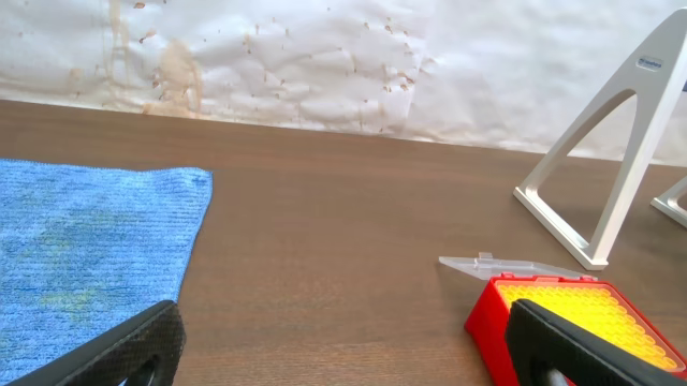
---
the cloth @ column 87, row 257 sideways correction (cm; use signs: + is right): -22.7
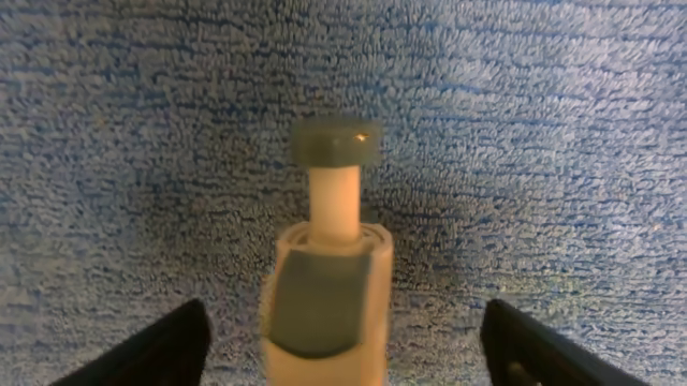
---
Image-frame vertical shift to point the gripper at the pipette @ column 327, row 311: up
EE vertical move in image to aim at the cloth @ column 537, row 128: up
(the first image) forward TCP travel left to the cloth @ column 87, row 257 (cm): 15.8
